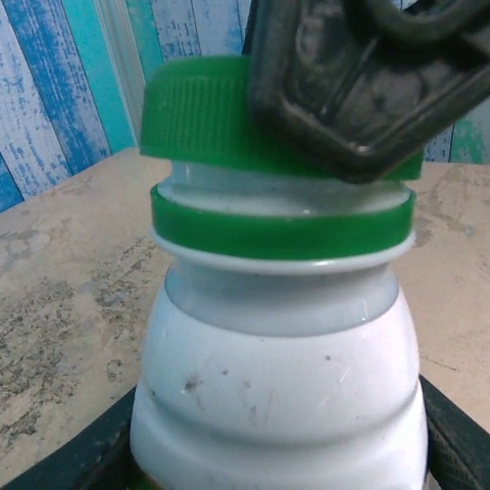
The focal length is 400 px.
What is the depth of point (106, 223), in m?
0.48
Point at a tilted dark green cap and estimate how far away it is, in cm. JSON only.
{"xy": [206, 112], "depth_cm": 4.5}
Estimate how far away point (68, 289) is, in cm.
37.2
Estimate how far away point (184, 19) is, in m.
0.65
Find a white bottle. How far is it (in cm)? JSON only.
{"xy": [279, 389], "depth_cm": 4.7}
